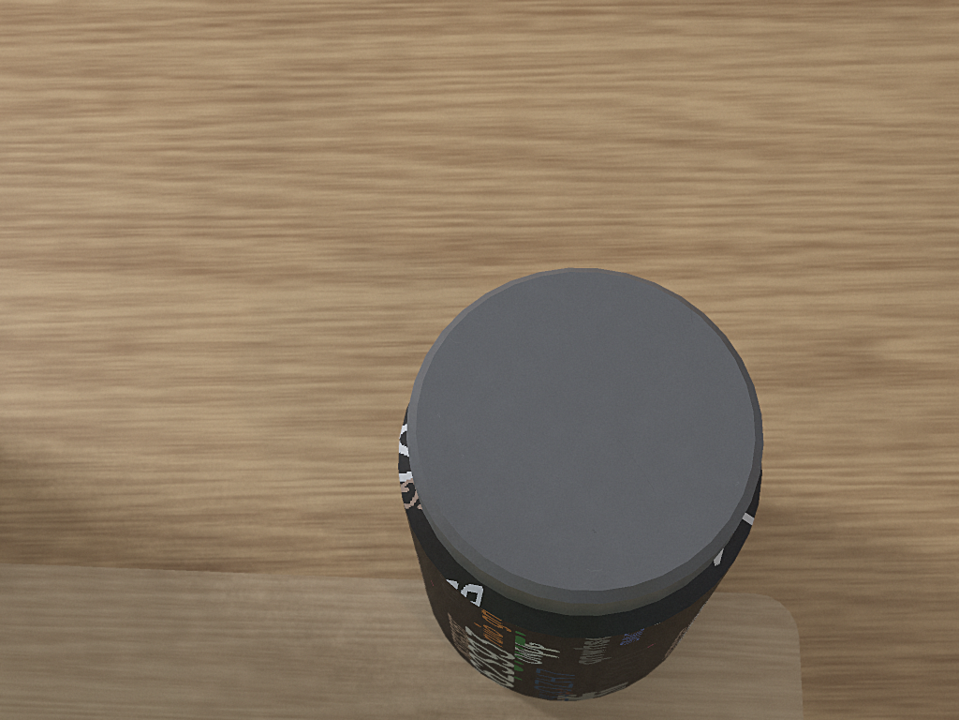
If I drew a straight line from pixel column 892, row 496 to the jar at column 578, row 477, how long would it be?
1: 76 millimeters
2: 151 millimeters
2
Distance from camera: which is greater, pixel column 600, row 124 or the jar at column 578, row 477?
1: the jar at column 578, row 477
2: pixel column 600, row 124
2
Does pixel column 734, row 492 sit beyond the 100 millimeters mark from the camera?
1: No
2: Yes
2
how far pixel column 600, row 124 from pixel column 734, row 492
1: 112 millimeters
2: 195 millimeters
2
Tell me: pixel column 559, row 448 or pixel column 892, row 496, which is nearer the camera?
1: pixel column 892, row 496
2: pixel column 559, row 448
2
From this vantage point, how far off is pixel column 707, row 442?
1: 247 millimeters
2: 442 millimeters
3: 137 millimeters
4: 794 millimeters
1
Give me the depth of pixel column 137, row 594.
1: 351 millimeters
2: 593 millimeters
1
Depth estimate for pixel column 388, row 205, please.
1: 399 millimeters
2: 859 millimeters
1
